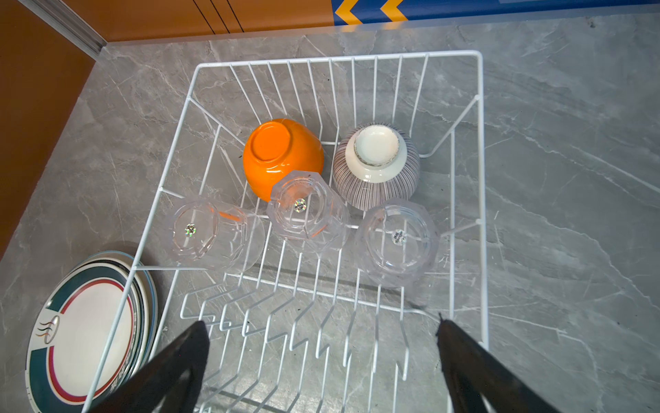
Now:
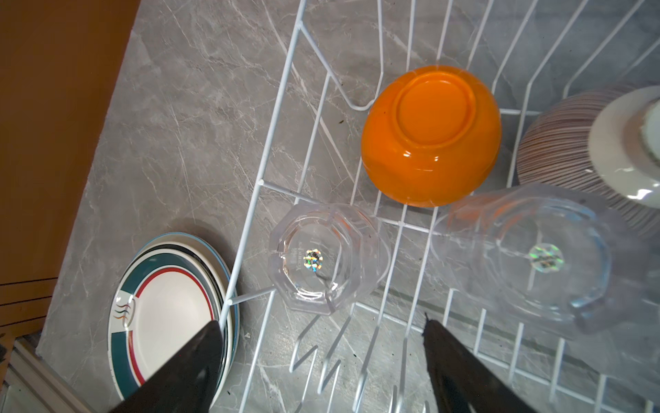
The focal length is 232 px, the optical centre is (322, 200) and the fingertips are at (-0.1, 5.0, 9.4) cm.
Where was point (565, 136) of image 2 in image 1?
[341, 152]
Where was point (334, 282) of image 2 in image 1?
[200, 239]
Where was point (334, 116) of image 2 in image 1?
[236, 153]
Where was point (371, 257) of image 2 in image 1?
[234, 228]
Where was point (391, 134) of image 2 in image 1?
[249, 157]
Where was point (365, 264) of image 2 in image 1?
[225, 229]
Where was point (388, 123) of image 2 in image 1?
[248, 151]
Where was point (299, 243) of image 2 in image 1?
[182, 222]
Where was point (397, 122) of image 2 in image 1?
[251, 150]
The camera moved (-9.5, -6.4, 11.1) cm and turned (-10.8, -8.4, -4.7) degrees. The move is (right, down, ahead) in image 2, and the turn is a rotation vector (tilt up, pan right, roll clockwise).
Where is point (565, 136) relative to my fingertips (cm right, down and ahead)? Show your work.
In image 1: (341, 152)
Lens distortion: small
Corrected for the turn = (341, 152) rotated by (10.8, 8.4, 4.7) degrees = (384, 105)
Shift in x = 384 − 565 = -181 px
Pixels from centre = 384 − 322 = 62 px
Depth = (focal length × move right − pixels from centre × move ahead) / shift = (232 × (-9.5) − 62 × 11.1) / (-181) = (-2204 − 688.2) / (-181) = -2892.2 / (-181) = 16.0 cm
Right of the camera ≈ 16.9 cm
Down from the camera ≈ -4.1 cm
Offset = (right, down, depth) − fingertips = (16.9, -4.1, 16.0) − (-0.1, 5.0, 9.4) = (17.0, -9.1, 6.6) cm
If I closed now, would that point be between the fingertips? no
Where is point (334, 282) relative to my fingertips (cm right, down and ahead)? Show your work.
In image 1: (200, 239)
Lens distortion: small
Corrected for the turn = (200, 239) rotated by (10.8, 8.4, 4.7) degrees = (241, 186)
Shift in y = 186 − 282 = -96 px
Pixels from centre = 186 − 200 = -14 px
Depth = (focal length × move down − pixels from centre × move ahead) / shift = (232 × (-6.4) − (-14) × 11.1) / (-96) = (-1484.8 − (-155.4)) / (-96) = -1329.4 / (-96) = 13.8 cm
Right of the camera ≈ 0.7 cm
Down from the camera ≈ 4.6 cm
Offset = (right, down, depth) − fingertips = (0.7, 4.6, 13.8) − (-0.1, 5.0, 9.4) = (0.8, -0.4, 4.4) cm
If I closed now, would that point be between the fingertips? no
